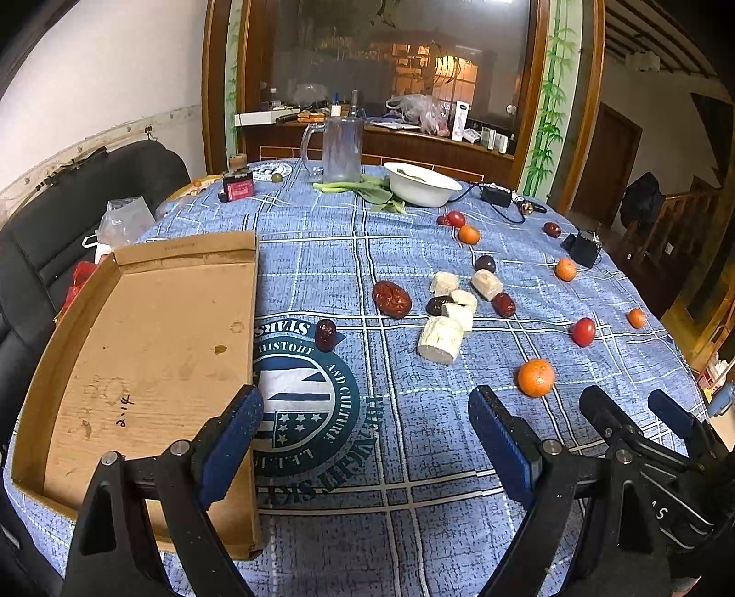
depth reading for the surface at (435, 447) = 17 cm
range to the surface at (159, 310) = 23 cm
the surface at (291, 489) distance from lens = 14 cm
